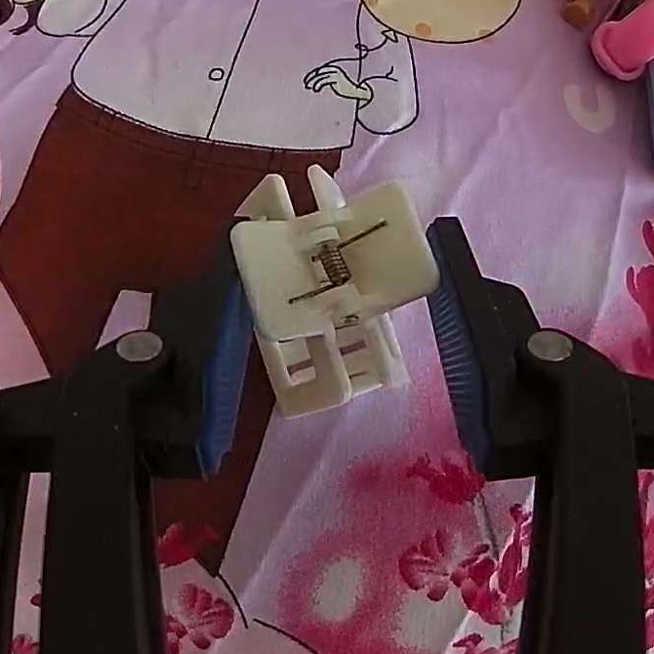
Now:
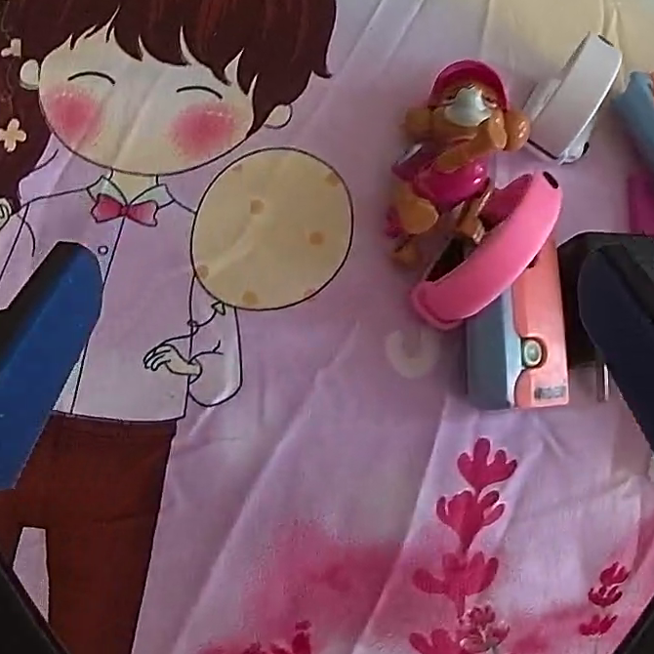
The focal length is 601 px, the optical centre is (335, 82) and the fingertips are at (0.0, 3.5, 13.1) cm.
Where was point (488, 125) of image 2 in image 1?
out of view
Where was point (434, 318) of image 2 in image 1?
[615, 66]
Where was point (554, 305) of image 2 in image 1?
out of view
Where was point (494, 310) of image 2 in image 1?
out of view
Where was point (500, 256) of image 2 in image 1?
out of view
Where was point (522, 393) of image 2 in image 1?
out of view
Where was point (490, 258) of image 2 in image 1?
out of view
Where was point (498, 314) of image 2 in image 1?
out of view
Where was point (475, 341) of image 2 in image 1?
out of view
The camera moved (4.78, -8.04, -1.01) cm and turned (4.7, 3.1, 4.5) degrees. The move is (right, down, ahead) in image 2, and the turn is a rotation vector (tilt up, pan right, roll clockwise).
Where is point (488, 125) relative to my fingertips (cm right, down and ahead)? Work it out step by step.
Match in image 1: out of view, so can't triangulate
Estimated depth: about 22.1 cm
Right of the camera: about 5.8 cm
Down from the camera: about 1.6 cm
From the fingertips = (right, down, depth) - fingertips = (5.8, 1.6, 22.1) - (0.0, 3.5, 13.1) = (5.8, -1.9, 9.0) cm
Between the fingers? no
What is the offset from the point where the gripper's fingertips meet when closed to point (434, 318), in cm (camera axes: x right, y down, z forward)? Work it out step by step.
Match in image 1: (615, 66)
Lens distortion: too large to triangulate
Estimated depth: about 19.8 cm
Right of the camera: about 3.5 cm
Down from the camera: about 8.3 cm
From the fingertips = (right, down, depth) - fingertips = (3.5, 8.3, 19.8) - (0.0, 3.5, 13.1) = (3.5, 4.8, 6.7) cm
Between the fingers? no
